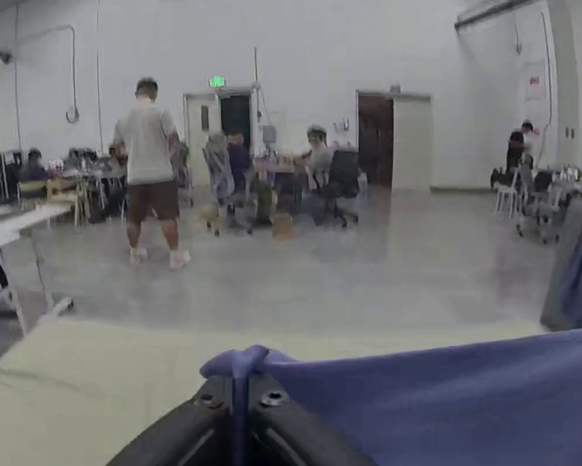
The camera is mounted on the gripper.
Prompt: Of the spot at (x=136, y=161) and the spot at (x=329, y=39), which lies nearer to the camera?
1. the spot at (x=136, y=161)
2. the spot at (x=329, y=39)
Response: 1. the spot at (x=136, y=161)

Prompt: Of the spot at (x=498, y=41) and the spot at (x=207, y=158), which lies nearer to the camera?
1. the spot at (x=207, y=158)
2. the spot at (x=498, y=41)
Response: 1. the spot at (x=207, y=158)

Prompt: Distance of the spot at (x=136, y=161) relative to the spot at (x=498, y=41)?
1. 8.12m
2. 15.21m
Response: 1. 8.12m

Prompt: what depth is the spot at (x=472, y=137) at
1. 9.77m
2. 6.72m
Response: 2. 6.72m

Prompt: Please report the distance between the lens and the spot at (x=242, y=60).
1. 3.71m
2. 6.10m
3. 10.01m
Response: 2. 6.10m

Prompt: How far away from the viewer does the spot at (x=343, y=105) sit?
1. 6.46m
2. 11.35m
Response: 1. 6.46m

